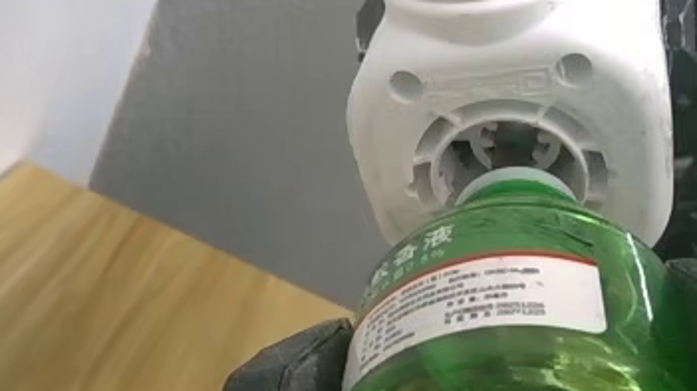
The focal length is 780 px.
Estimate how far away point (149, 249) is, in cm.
44.5
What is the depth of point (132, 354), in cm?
38.0
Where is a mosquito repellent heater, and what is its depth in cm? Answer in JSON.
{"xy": [513, 96], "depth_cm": 11.9}
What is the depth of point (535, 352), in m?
0.079
